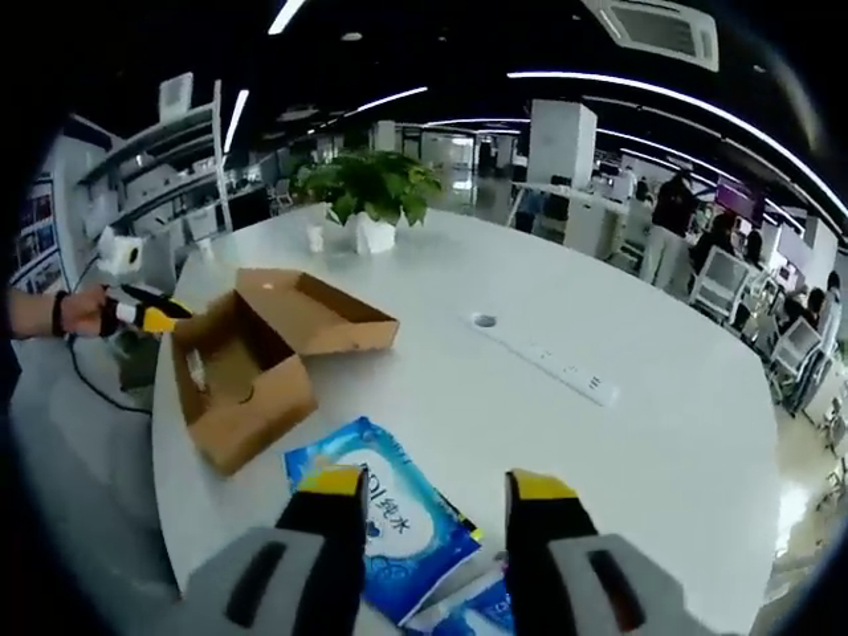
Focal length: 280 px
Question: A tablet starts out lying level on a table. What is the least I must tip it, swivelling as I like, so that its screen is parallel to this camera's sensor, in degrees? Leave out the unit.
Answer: 57

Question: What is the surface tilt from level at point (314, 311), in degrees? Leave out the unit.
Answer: 27

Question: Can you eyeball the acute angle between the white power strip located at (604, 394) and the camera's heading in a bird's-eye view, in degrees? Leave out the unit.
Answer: 42

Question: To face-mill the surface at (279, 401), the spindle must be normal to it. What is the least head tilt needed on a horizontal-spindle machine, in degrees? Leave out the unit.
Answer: 0

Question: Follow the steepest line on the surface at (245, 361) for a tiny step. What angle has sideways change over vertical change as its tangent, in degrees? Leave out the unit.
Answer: 89

